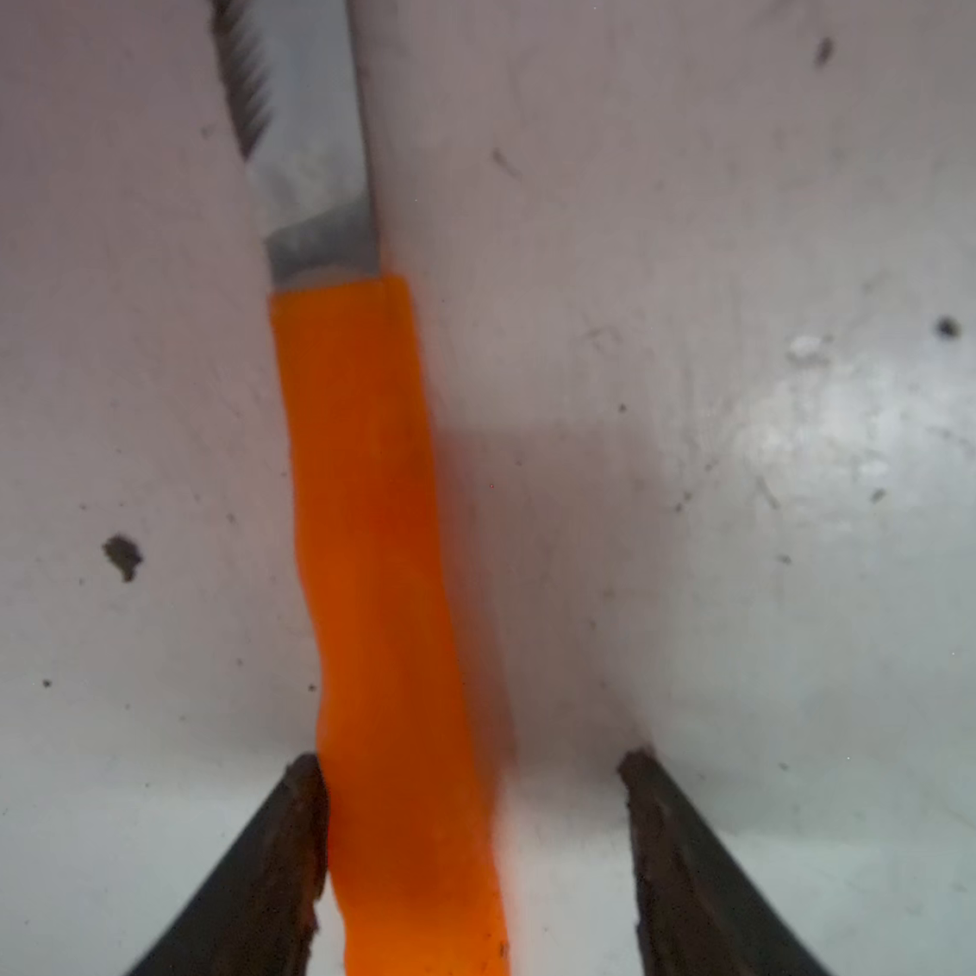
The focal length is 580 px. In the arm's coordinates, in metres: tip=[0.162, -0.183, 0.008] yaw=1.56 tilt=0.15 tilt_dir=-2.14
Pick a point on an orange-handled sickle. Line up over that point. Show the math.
Orange-handled sickle: at (410, 800)
Spot straight below the gripper: (467, 790)
Gap right in the picture ≈ -0.007 m
Gap up in the picture ≈ 0.009 m
Picture right, in the arm's axes = (cos(yaw), sin(yaw)) = (cos(1.56), sin(1.56)) = (0.011, 1.000)
Picture up, in the arm's axes = (-sin(yaw), cos(yaw)) = (-1.000, 0.011)
Move = gap right × picture right + gap up × picture up = -0.007 × (0.011, 1.000) + 0.009 × (-1.000, 0.011) = (-0.009, -0.007) m
New position = tip + move = (0.162, -0.183) + (-0.009, -0.007) = (0.153, -0.190) m
Length of the move = √((-0.009)² + (-0.007)²) = 0.011 m
Lined up to begin with (within 0.02 m)? 0.011 < 0.02, so yes
